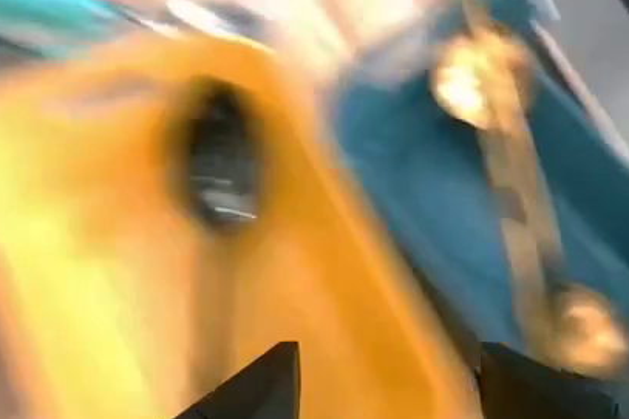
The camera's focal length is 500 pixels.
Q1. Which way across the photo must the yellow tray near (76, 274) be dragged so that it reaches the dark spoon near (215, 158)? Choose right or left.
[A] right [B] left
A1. A

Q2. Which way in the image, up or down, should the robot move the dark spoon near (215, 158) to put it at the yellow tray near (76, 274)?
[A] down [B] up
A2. A

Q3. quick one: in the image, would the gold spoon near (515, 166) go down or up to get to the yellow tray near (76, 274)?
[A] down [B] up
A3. A

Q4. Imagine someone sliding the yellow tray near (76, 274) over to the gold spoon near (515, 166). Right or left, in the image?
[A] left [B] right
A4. B

